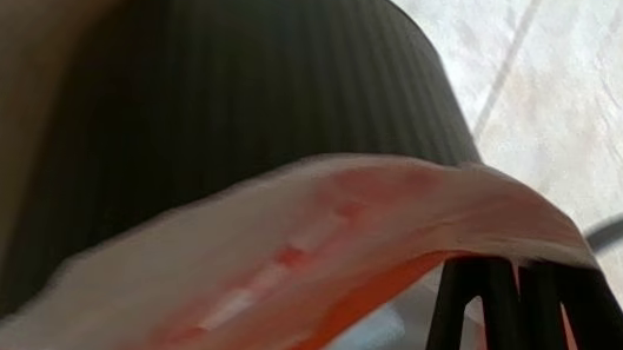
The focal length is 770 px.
Is the point at (525,327) less than 20 centimeters out from the lens? Yes or no?
Yes.

Can you measure the point at (596,232) to the point at (497,59)? I need it in centimetres.
Approximately 17.9 centimeters.

Q: distance between the point at (607,45) and the point at (518,58)? I need it in centimetres.
Approximately 6.9 centimeters.

What is the distance between the camera and the point at (565,153)? I need it in centimetres.
Approximately 53.1 centimeters.

